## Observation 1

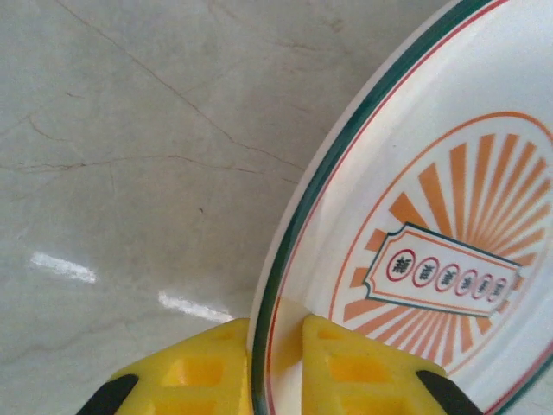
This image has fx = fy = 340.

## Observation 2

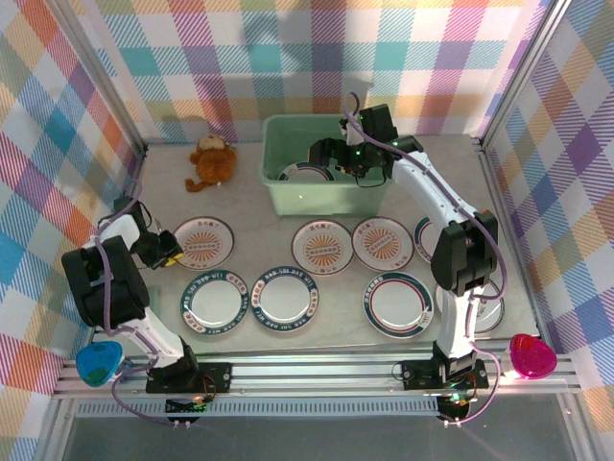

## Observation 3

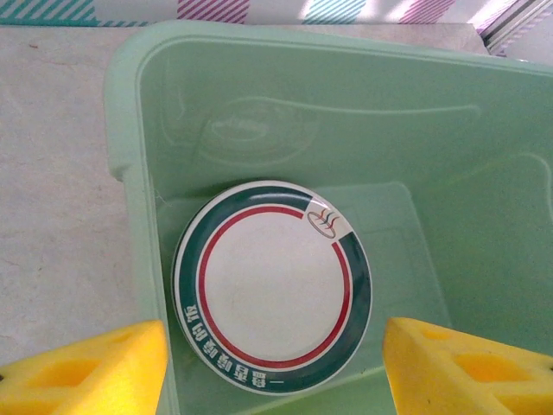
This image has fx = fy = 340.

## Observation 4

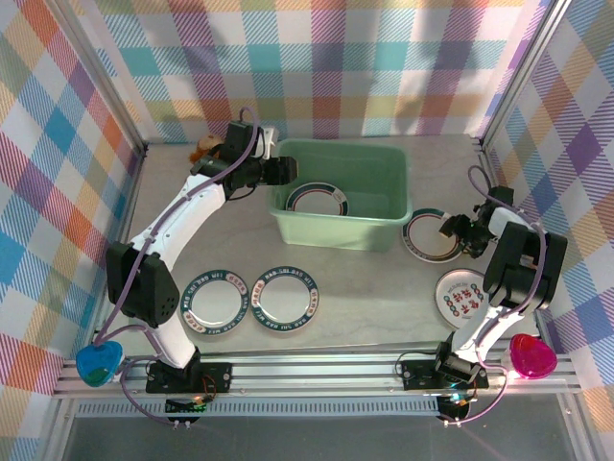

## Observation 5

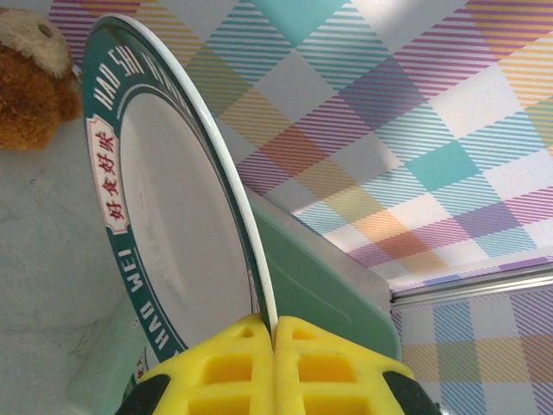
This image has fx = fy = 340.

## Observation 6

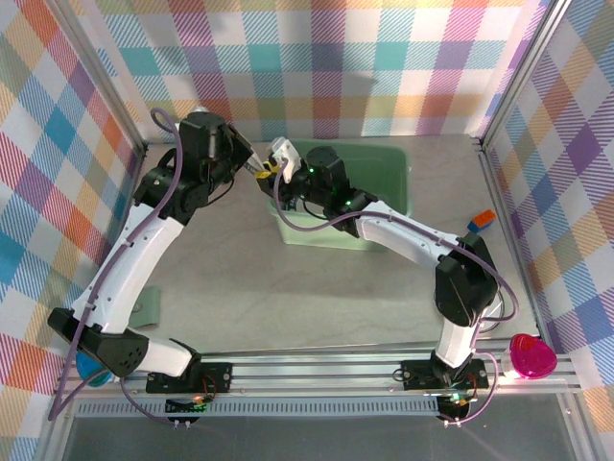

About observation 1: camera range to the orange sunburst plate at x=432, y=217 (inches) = 4.2
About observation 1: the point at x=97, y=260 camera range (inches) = 3.6
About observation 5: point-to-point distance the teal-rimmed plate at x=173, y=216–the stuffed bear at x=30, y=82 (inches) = 12.9
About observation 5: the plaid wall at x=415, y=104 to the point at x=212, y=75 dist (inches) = 11.5
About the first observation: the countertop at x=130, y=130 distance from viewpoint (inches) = 3.2
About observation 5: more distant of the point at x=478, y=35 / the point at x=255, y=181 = point at x=255, y=181
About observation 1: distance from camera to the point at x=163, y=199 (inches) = 3.6
